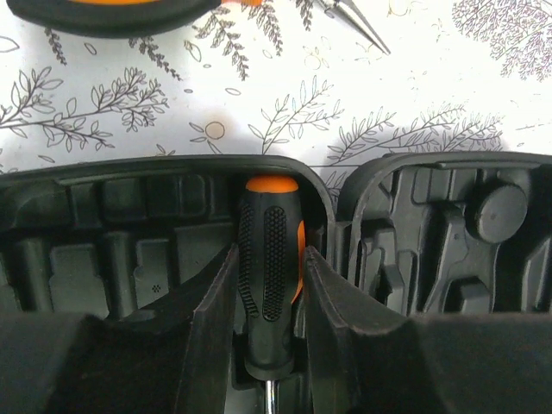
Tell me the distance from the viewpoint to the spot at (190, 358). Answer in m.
Depth: 0.069 meters.
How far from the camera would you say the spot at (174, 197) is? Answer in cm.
The camera is 14.7 centimeters from the spot at (174, 197).
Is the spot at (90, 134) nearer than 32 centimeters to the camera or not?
yes
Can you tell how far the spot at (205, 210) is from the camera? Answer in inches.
About 6.0 inches from the camera.
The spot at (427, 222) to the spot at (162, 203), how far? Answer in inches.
Just about 5.6 inches.
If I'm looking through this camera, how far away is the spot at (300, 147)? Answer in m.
Its depth is about 0.165 meters.
